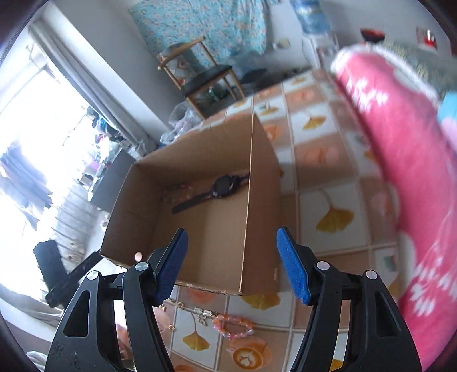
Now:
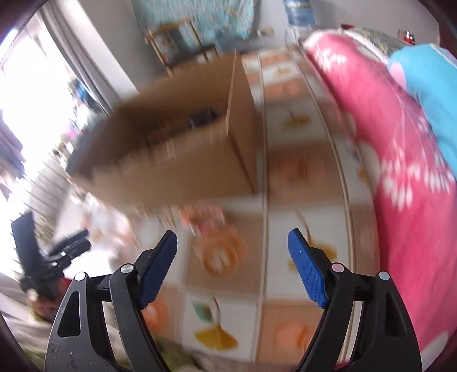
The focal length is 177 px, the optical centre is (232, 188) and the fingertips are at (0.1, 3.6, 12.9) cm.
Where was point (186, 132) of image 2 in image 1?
[209, 200]
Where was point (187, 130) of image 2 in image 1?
[210, 198]
